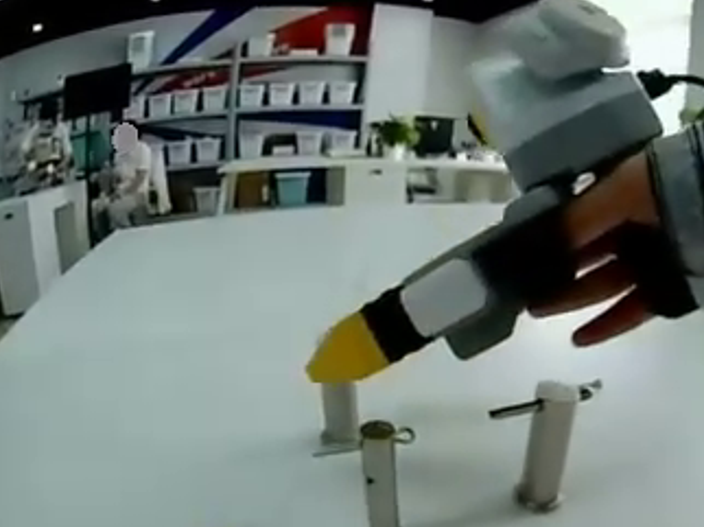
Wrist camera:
Given 400 millimeters, is the spot at (547, 44) nearer the camera than that?
a: No
b: Yes
b
How far into the scene is the spot at (114, 189), counting from the camera?
a: 3746 millimeters
b: 2392 millimeters
a
From where the camera sits, does the spot at (322, 66) lie nearer than the spot at (339, 226)?
a: Yes
b: No
b
What's the depth to the spot at (503, 353)?
a: 209 millimeters
b: 354 millimeters
b
Of the spot at (237, 31) and the spot at (173, 440), which is a longer way from the camera?
a: the spot at (173, 440)
b: the spot at (237, 31)
b
Measure the spot at (339, 226) to the spot at (503, 353), straight line.
a: 123 millimeters
b: 563 millimeters
c: 263 millimeters
b
